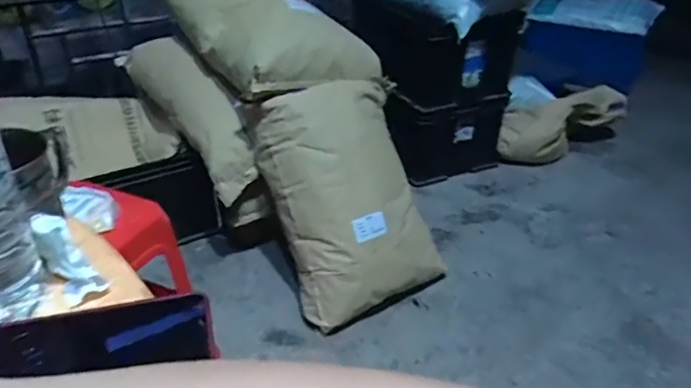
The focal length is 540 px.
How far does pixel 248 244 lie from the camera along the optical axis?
1.71 meters

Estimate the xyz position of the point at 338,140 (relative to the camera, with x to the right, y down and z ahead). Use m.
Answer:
(-0.020, -0.147, 1.475)

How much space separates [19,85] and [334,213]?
143.9 centimetres

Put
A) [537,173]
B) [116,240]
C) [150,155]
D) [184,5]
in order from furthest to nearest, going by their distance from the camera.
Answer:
[537,173]
[150,155]
[184,5]
[116,240]

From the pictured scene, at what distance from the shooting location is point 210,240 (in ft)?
6.00

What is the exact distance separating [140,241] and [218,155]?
0.47 metres

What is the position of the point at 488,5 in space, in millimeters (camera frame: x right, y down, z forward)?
(479, -632, 1788)

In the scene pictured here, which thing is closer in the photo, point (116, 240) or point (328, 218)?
point (116, 240)

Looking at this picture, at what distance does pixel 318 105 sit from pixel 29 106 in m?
1.11

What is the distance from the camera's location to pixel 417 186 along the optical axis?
2.14 meters

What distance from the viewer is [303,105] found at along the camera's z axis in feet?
4.71

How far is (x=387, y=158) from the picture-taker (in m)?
1.57

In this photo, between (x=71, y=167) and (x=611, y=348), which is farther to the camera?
(x=71, y=167)

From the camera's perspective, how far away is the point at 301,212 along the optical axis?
54.86 inches

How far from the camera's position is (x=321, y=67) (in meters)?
1.48

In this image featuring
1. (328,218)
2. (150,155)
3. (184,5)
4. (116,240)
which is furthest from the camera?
(150,155)

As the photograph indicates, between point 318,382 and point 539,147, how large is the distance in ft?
7.22

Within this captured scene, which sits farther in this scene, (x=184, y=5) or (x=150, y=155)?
(x=150, y=155)

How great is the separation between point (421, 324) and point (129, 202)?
83.8 cm

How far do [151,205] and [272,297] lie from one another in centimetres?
60.7

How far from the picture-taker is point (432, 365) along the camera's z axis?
1378mm

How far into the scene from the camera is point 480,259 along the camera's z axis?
69.18 inches

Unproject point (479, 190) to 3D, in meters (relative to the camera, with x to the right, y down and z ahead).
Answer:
(0.541, -0.014, 2.163)
